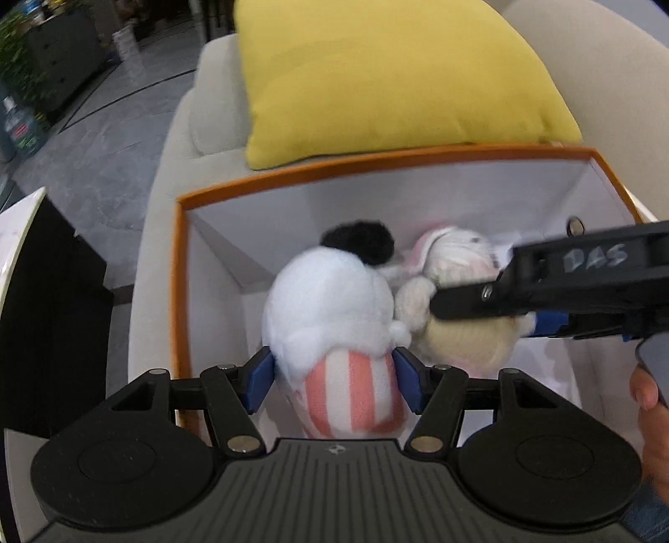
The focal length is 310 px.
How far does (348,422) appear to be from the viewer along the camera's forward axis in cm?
11.3

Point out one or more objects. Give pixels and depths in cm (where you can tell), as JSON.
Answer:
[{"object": "yellow cushion", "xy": [393, 79], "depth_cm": 28.8}, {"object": "beige sofa", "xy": [188, 117]}, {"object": "cream crocheted rabbit", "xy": [455, 267]}, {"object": "white plush toy", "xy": [330, 309]}]

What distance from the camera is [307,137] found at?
0.31 m

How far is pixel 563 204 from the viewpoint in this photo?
0.707ft

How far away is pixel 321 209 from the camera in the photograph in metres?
0.20

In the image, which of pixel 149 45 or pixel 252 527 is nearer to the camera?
pixel 252 527

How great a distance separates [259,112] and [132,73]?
8.154 ft

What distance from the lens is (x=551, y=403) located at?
6.8 centimetres

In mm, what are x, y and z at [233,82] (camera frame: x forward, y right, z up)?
(379, -153, 293)

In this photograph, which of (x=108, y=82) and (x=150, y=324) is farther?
(x=108, y=82)

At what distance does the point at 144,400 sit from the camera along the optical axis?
0.08 meters

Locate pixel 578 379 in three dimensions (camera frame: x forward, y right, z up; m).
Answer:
(0.204, 0.214, -0.088)

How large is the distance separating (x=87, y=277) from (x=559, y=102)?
0.96 m

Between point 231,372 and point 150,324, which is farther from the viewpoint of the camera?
point 150,324

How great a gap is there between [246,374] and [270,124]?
0.938 ft

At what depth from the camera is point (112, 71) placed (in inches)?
71.24

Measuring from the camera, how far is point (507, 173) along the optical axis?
0.644ft

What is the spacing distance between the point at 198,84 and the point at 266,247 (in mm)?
377
